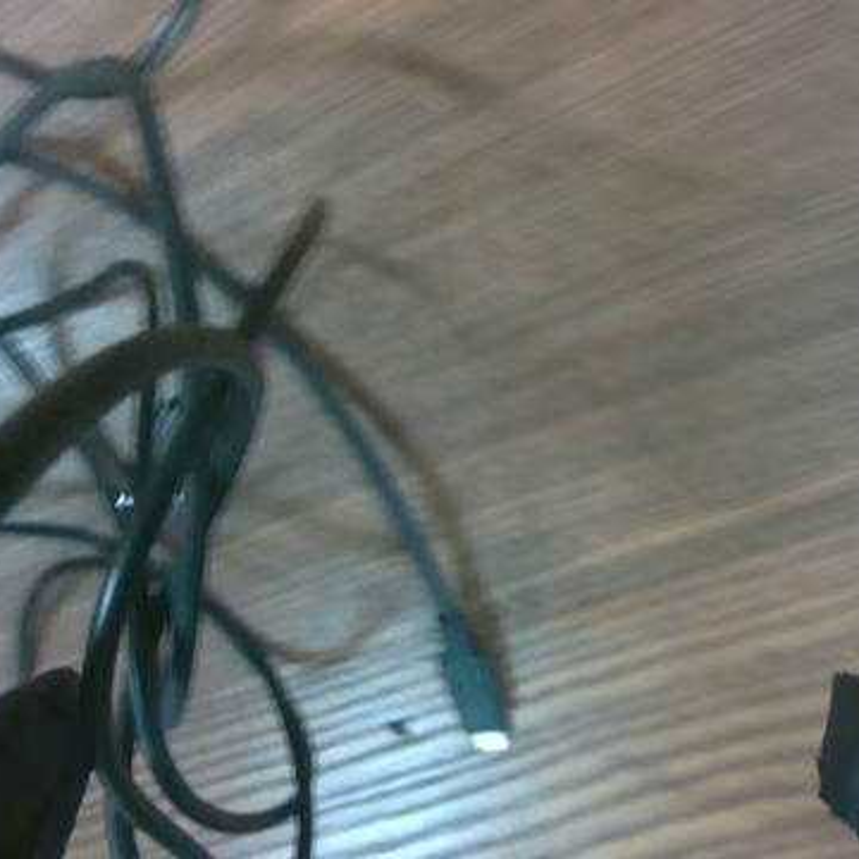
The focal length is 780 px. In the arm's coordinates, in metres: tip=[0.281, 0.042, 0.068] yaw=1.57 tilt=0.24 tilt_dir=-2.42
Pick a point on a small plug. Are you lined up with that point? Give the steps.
Small plug: at (468, 666)
Spot straight below the gripper: (528, 498)
Gap right in the picture ≈ -0.013 m
Gap up in the picture ≈ -0.041 m
Picture right, in the arm's axes = (cos(yaw), sin(yaw)) = (cos(1.57), sin(1.57)) = (0.001, 1.000)
Picture up, in the arm's axes = (-sin(yaw), cos(yaw)) = (-1.000, 0.001)
Move = gap right × picture right + gap up × picture up = -0.013 × (0.001, 1.000) + (-0.041) × (-1.000, 0.001) = (0.041, -0.013) m
Goal = tip + move = (0.281, 0.042) + (0.041, -0.013) = (0.322, 0.029) m
Length of the move = √(0.041² + (-0.013)²) = 0.043 m
Lined up (within 0.02 m)? 0.043 ≥ 0.02, so no
